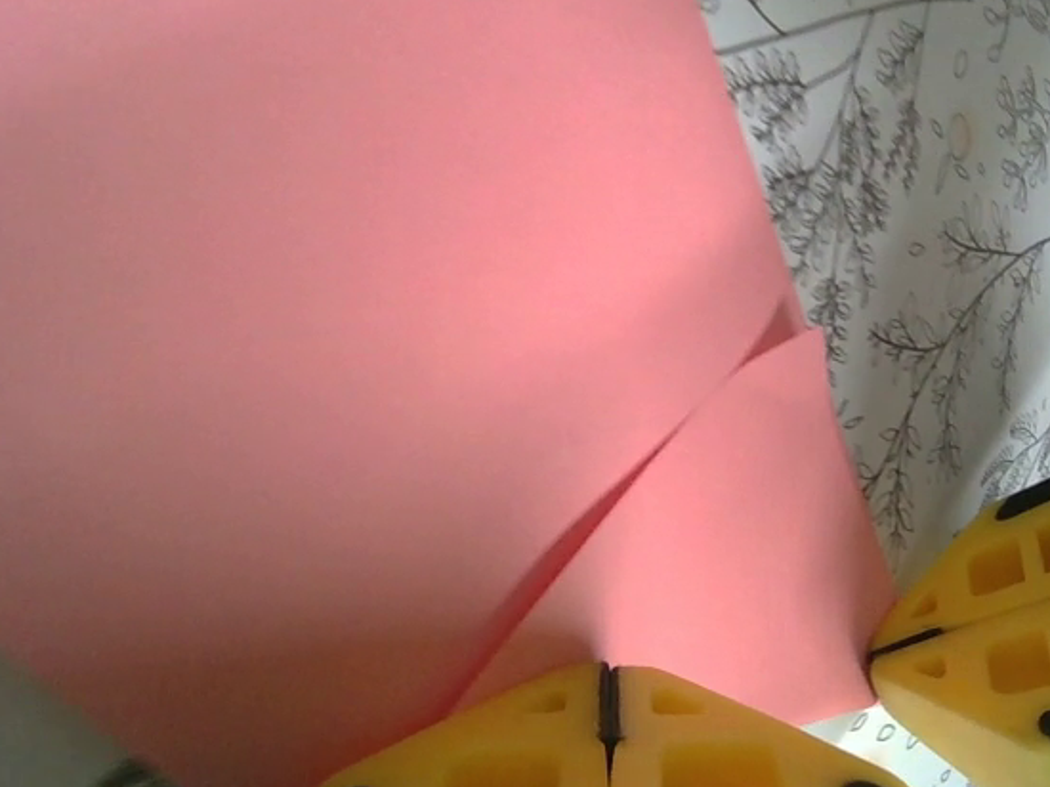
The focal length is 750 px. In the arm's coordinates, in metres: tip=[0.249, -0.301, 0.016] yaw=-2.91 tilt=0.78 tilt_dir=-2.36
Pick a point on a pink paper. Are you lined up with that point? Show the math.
Pink paper: pixel (732, 574)
Going straight down, the gripper lands at: (591, 695)
Gap right in the image ≈ 0.027 m
Gap up in the image ≈ 0.011 m
Image right, in the arm's axes = (cos(yaw), sin(yaw)) = (cos(-2.91), sin(-2.91)) = (-0.973, -0.230)
Image up, in the arm's axes = (-sin(yaw), cos(yaw)) = (0.230, -0.973)
Move = gap right × image right + gap up × image up = 0.027 × (-0.973, -0.230) + 0.011 × (0.230, -0.973) = (-0.024, -0.017) m
Target = tip + move = (0.249, -0.301) + (-0.024, -0.017) = (0.225, -0.318) m
Distance to move = √((-0.024)² + (-0.017)²) = 0.029 m
Lined up (within 0.02 m)? 0.029 ≥ 0.02, so no
